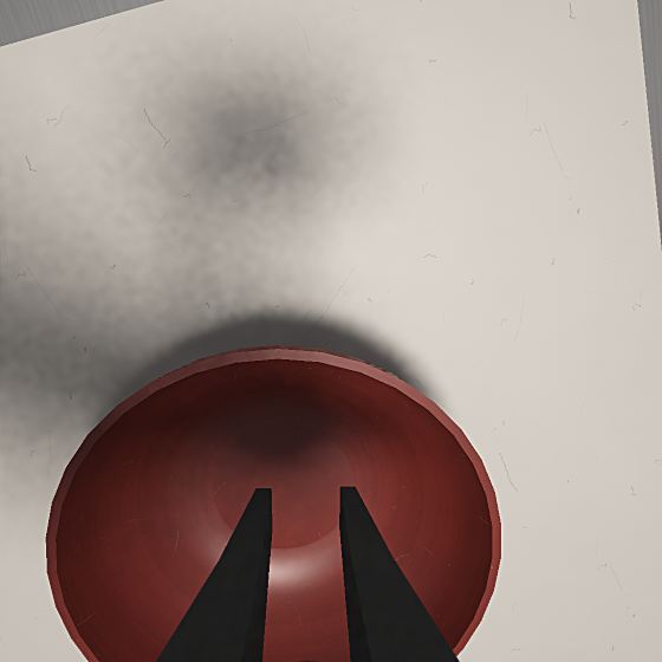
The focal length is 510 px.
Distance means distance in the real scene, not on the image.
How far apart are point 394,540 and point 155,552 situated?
0.10 meters

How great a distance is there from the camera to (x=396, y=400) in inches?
7.02

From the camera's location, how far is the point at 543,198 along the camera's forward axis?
0.19 metres

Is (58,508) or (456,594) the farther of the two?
(456,594)

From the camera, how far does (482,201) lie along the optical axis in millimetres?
189

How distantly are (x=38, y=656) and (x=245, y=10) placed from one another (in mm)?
276

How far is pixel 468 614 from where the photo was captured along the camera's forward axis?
0.18 m

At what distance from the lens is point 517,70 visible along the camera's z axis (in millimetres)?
179

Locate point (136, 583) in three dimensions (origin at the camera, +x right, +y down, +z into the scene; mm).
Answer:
(-73, 95, 192)

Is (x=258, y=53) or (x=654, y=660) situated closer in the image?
(x=258, y=53)

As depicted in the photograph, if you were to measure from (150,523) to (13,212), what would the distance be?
0.12 metres

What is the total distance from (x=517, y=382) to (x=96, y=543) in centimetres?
16.9

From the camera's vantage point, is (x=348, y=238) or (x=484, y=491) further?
(x=348, y=238)

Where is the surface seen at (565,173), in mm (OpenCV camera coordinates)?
(86, -58, 188)

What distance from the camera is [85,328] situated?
191mm

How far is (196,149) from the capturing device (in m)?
0.18

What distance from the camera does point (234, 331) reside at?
0.20 metres
